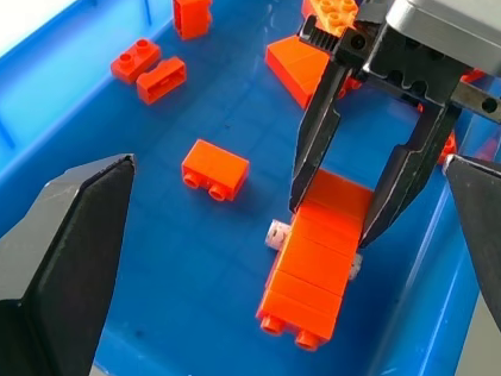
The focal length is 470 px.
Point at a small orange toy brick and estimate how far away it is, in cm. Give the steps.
Pixel: (170, 74)
Edge pixels: (138, 93), (185, 64)
Size in the image = sqrt((185 - 138)^2 + (93 - 64)^2) = 55 px
True size: about 3.0 cm
Distance = focal length * true size / size in the image = 470 * 3.0 / 55 = 25.6 cm
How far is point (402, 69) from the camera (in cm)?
16.4
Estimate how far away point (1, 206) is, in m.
0.215
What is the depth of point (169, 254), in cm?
21.1
